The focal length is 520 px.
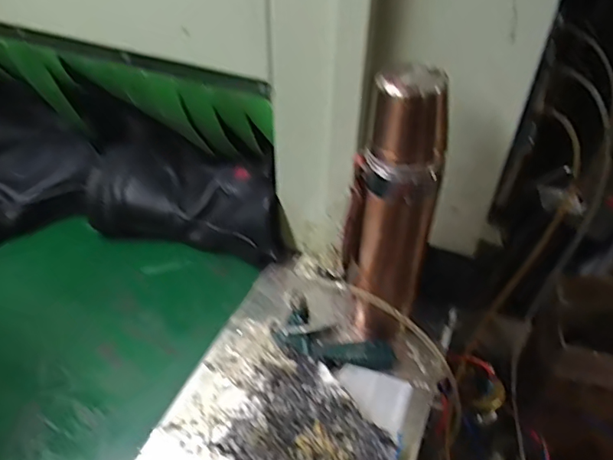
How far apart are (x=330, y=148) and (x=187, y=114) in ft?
0.69

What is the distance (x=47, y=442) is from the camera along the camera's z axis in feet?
1.61

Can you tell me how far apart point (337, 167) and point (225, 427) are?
27.8 centimetres

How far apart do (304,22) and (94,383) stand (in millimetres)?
408

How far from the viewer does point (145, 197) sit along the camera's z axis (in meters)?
0.70

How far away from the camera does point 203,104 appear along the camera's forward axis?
0.62 meters

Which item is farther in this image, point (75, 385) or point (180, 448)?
point (75, 385)

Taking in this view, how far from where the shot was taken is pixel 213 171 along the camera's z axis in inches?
27.83

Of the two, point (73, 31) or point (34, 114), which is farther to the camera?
point (34, 114)

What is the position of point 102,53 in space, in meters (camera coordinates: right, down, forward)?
(-0.224, -0.191, 0.615)

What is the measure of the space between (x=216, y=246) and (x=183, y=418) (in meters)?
0.27

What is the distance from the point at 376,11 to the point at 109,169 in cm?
43.1

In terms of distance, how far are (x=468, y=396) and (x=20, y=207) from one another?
0.87 metres

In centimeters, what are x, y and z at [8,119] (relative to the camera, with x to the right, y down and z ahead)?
(-43.4, -15.6, 80.6)

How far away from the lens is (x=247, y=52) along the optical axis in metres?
0.53

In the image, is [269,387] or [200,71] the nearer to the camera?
[269,387]

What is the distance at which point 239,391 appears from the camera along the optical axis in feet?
1.69

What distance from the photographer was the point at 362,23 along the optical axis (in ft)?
1.44

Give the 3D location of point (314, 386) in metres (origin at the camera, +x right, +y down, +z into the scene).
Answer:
(0.009, 0.156, 0.502)

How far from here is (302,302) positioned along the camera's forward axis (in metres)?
0.57

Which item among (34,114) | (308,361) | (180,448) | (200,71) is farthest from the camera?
(34,114)

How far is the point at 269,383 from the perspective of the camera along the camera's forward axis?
0.51m

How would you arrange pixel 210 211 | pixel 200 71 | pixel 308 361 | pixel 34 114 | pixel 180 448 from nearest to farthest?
pixel 180 448 → pixel 308 361 → pixel 200 71 → pixel 210 211 → pixel 34 114
